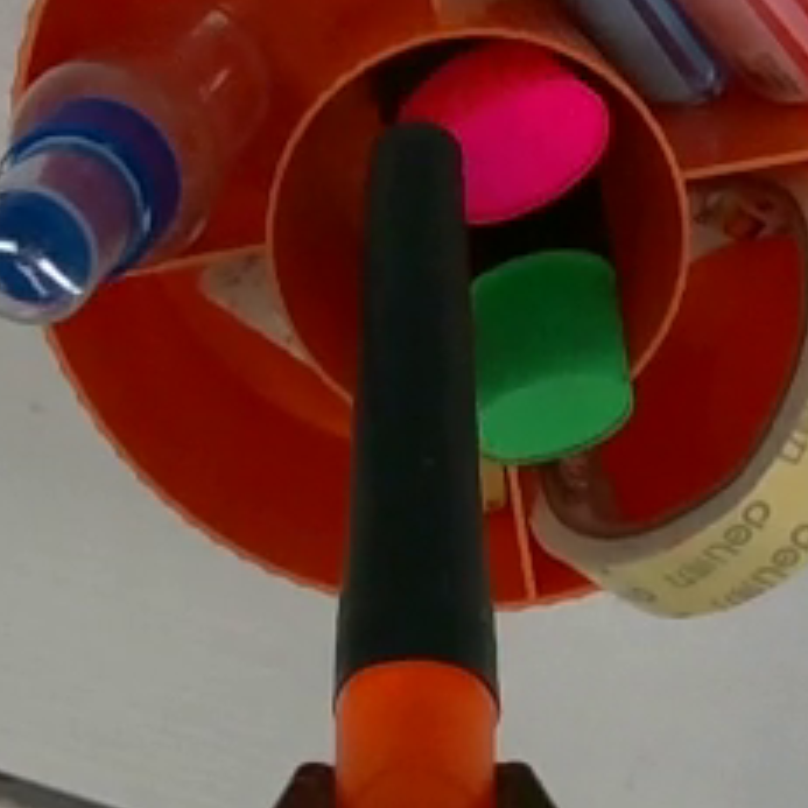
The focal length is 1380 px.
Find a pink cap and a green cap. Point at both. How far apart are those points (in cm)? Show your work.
Pink cap: pixel (505, 131), depth ≈ 19.3 cm
Green cap: pixel (547, 348), depth ≈ 20.0 cm
Gap across the image ≈ 3.0 cm
Depth gap = 20.0 - 19.3 = 0.7 cm
Straight-line distance = sqrt(gap across the image^2 + depth gap^2) = sqrt(3.0^2 + 0.7^2) = 3.1 cm
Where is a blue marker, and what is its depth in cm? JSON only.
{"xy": [71, 208], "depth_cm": 15.9}
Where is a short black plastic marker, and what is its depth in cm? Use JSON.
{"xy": [410, 414], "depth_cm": 15.0}
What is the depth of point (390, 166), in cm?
17.4
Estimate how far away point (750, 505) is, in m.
0.204
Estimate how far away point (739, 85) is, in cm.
24.6
